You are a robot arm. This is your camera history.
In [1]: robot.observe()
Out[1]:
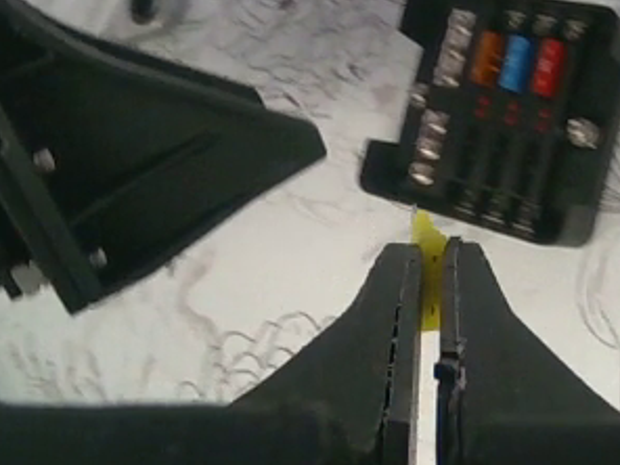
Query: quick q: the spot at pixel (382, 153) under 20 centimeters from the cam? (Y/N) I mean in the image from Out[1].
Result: N
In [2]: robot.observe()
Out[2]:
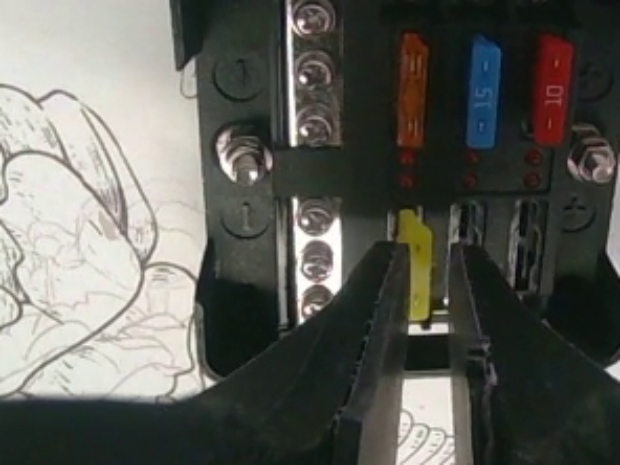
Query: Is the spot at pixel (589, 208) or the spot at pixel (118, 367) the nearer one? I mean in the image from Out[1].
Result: the spot at pixel (589, 208)
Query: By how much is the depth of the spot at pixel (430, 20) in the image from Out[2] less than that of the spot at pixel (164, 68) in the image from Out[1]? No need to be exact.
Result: 15 centimeters
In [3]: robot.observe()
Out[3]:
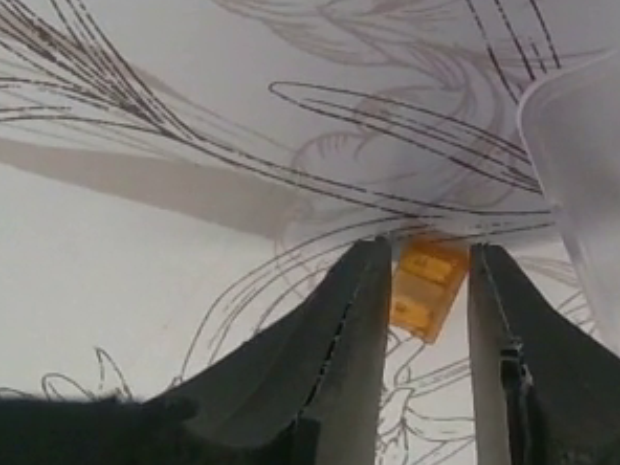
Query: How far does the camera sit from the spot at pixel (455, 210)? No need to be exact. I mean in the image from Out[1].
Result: around 30 centimeters
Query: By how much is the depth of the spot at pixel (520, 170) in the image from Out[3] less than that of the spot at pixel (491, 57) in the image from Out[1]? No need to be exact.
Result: 14 centimeters
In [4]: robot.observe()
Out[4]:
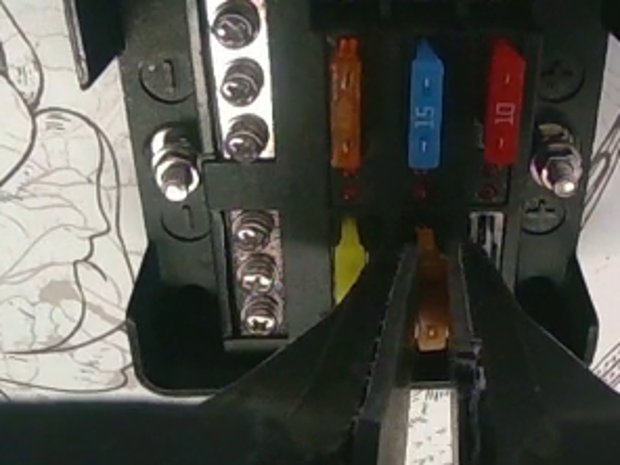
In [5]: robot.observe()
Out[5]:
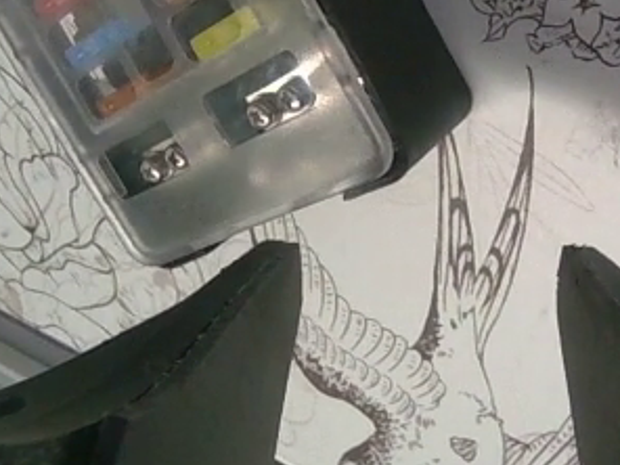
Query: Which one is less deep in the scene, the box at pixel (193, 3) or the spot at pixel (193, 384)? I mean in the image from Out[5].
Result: the spot at pixel (193, 384)
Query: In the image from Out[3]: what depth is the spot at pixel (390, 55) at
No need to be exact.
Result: around 14 centimeters
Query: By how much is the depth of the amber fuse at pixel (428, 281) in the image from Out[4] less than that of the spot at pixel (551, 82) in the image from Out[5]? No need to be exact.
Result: 2 centimeters
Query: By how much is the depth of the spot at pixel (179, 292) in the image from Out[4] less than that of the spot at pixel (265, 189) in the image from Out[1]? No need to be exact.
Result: 9 centimeters
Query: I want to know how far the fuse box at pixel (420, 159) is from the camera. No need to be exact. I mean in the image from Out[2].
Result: around 16 centimeters
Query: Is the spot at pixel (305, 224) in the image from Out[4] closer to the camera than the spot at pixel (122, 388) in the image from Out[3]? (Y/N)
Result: Y
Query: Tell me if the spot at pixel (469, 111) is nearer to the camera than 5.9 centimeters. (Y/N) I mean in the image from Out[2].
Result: N
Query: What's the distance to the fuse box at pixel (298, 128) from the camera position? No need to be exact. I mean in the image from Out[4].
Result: around 14 centimeters
